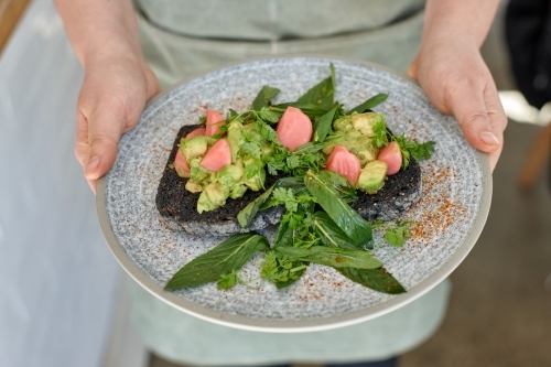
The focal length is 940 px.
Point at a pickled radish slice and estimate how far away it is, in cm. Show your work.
Location: (293, 128)
Edge pixels: (292, 150), (294, 107)
Span in the image = √((294 - 292)² + (150 - 107)²) = 43 px
Physical span ≈ 3.1 cm
Depth = focal length × physical span / span in the image = 940 × 3.1 / 43 = 67.8 cm
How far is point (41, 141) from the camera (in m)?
0.915
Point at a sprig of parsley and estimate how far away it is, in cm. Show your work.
Location: (413, 149)
Edge pixels: (392, 139), (432, 152)
Span in the image = √((432 - 392)² + (152 - 139)²) = 42 px
Physical span ≈ 3.1 cm
Depth = focal length × physical span / span in the image = 940 × 3.1 / 42 = 69.4 cm
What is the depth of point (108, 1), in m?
0.793
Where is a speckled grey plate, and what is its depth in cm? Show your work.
Location: (319, 285)
Edge pixels: (97, 206), (490, 196)
Span in the image = √((490 - 97)² + (206 - 196)²) = 393 px
Physical span ≈ 27.6 cm
Depth = focal length × physical span / span in the image = 940 × 27.6 / 393 = 66.0 cm
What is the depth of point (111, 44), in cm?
76.8
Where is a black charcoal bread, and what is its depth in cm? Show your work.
Location: (226, 215)
Edge pixels: (158, 204), (418, 197)
Span in the image = √((418 - 158)² + (204 - 197)²) = 260 px
Physical span ≈ 18.2 cm
Depth = focal length × physical span / span in the image = 940 × 18.2 / 260 = 65.8 cm
